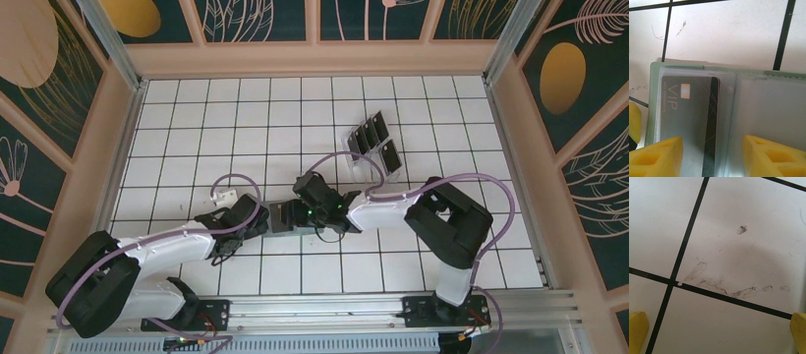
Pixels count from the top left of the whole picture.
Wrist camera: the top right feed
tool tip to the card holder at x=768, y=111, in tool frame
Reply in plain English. That's 3.4 centimeters to the right, 2.1 centimeters up and 0.6 centimeters forward.
